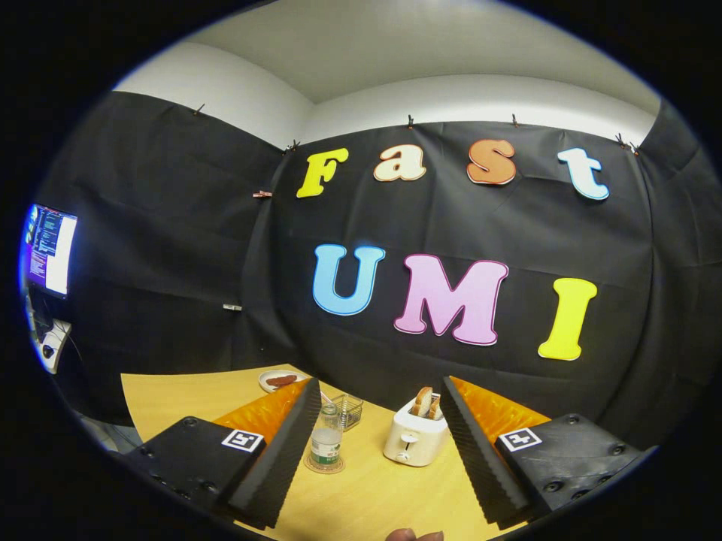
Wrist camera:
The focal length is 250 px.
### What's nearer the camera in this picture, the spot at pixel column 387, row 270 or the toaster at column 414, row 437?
the toaster at column 414, row 437

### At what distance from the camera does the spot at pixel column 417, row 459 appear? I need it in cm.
about 36 centimetres

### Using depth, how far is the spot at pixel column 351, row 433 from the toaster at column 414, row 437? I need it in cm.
about 22 centimetres

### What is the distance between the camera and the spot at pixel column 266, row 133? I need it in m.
about 1.44 metres

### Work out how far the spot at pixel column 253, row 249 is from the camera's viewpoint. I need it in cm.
about 131 centimetres

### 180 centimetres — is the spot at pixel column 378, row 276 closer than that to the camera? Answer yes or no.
yes

